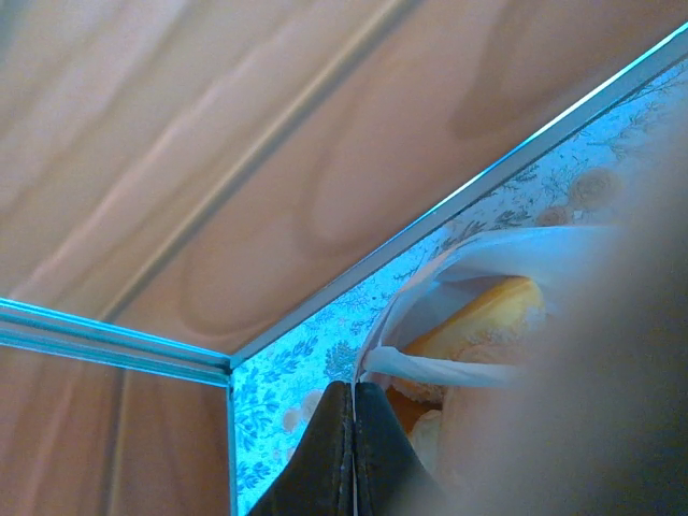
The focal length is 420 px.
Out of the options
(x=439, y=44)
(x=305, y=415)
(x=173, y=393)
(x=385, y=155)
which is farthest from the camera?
(x=173, y=393)

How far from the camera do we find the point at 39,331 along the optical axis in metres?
0.499

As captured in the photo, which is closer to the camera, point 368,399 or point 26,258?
point 368,399

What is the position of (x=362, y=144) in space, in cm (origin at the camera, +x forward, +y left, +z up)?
(41.2, -1.8, 11.0)

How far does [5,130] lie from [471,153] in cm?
42.0

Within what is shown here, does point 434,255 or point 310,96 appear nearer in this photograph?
point 310,96

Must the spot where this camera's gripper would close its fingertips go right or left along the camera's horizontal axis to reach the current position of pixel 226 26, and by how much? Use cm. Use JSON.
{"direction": "left", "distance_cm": 9.0}

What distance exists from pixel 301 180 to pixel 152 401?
15.02 inches

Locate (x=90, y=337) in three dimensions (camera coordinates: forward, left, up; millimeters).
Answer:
(537, 328, -103)

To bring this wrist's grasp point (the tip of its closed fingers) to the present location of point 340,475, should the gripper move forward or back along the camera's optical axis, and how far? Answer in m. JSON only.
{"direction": "back", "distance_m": 0.038}

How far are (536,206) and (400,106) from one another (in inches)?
6.10

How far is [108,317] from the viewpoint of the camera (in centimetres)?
54.0

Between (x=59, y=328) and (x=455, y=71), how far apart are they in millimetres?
536

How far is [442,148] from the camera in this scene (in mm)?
430

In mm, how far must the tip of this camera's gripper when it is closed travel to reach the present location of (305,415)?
415

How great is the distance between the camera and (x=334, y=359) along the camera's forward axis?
48.1cm

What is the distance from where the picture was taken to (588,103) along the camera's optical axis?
38.6cm

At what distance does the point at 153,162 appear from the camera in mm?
384

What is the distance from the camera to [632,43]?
1.225ft

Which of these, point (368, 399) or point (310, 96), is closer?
point (368, 399)

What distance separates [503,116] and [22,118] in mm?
423

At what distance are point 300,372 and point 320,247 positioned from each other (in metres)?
0.154

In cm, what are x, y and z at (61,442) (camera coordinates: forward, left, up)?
(47.1, 32.1, -21.0)

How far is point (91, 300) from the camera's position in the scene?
508 millimetres

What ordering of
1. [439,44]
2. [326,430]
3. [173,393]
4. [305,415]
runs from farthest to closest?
[173,393], [305,415], [439,44], [326,430]

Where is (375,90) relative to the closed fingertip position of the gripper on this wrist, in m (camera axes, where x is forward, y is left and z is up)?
(0.277, -0.026, 0.181)

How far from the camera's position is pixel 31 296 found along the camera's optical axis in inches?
18.90
